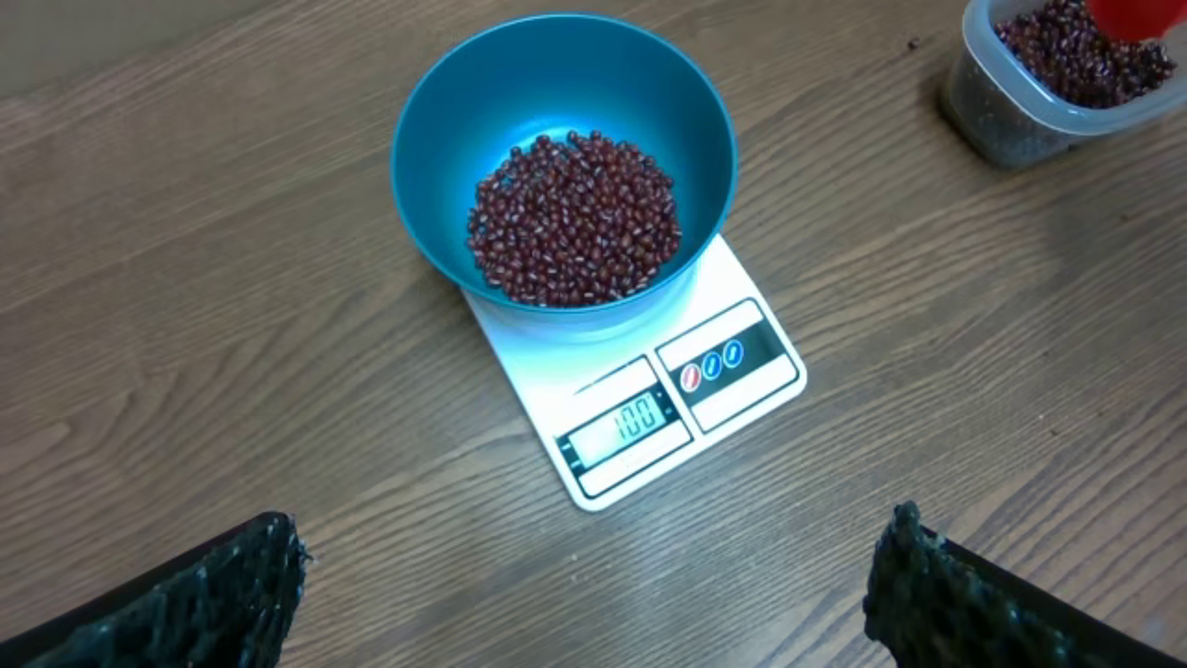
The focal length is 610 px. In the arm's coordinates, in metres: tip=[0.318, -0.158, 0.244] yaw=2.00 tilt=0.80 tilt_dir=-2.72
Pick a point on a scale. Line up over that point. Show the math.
Scale: pixel (744, 353)
Spot straight below the gripper: (589, 551)
Gap right in the picture ~ 0.088 m
Gap up in the picture ~ 0.108 m
Picture right, in the arm's axes = (cos(yaw), sin(yaw)) = (cos(2.00), sin(2.00)) = (-0.416, 0.909)
Picture up, in the arm's axes = (-sin(yaw), cos(yaw)) = (-0.909, -0.416)
Move = gap right * picture right + gap up * picture up = 0.088 * (-0.416, 0.909) + 0.108 * (-0.909, -0.416) = (-0.135, 0.035) m
Goal = tip + move = (0.318, -0.158) + (-0.135, 0.035) = (0.183, -0.123) m
Length of the move = sqrt((-0.135)**2 + 0.035**2) = 0.139 m
Lined up to begin with (within 0.02 m)? 0.139 >= 0.02, so no
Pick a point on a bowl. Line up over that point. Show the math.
Bowl: pixel (418, 128)
Spot straight below the gripper: (589, 551)
Gap right in the picture ~ -0.089 m
Gap up in the picture ~ 0.201 m
Picture right, in the arm's axes = (cos(yaw), sin(yaw)) = (cos(2.00), sin(2.00)) = (-0.416, 0.909)
Picture up, in the arm's axes = (-sin(yaw), cos(yaw)) = (-0.909, -0.416)
Move = gap right * picture right + gap up * picture up = -0.089 * (-0.416, 0.909) + 0.201 * (-0.909, -0.416) = (-0.146, -0.165) m
Goal = tip + move = (0.318, -0.158) + (-0.146, -0.165) = (0.172, -0.323) m
Length of the move = sqrt((-0.146)**2 + (-0.165)**2) = 0.220 m
Lined up to begin with (within 0.02 m)? 0.220 >= 0.02, so no
